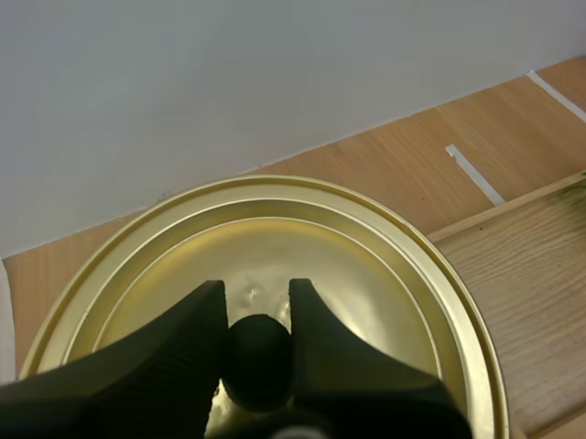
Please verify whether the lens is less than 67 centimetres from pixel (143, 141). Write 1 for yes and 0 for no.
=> 1
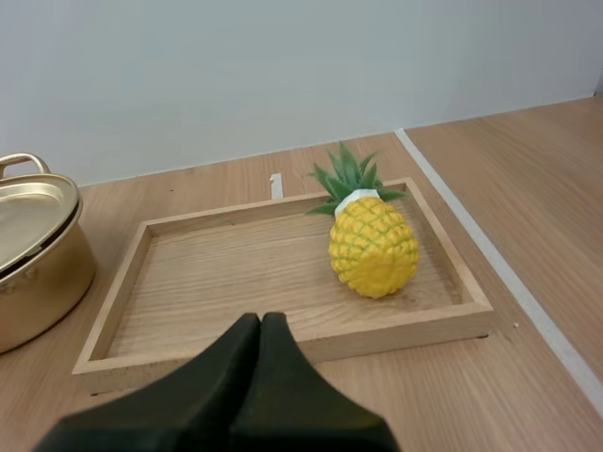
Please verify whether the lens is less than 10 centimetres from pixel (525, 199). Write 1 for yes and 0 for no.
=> 0
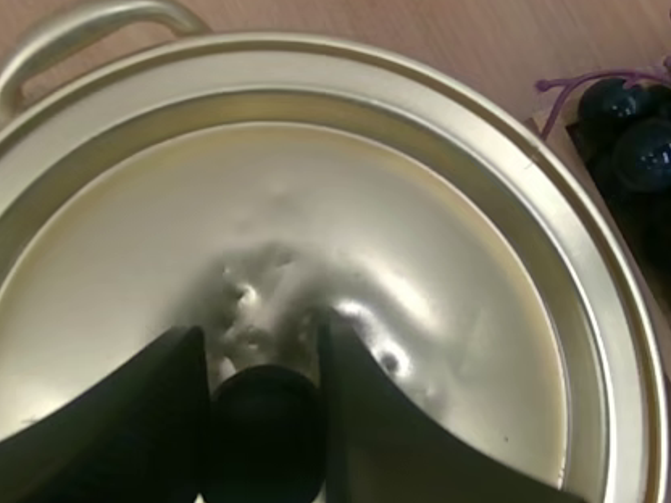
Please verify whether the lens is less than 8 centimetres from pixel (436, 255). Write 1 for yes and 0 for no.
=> 0
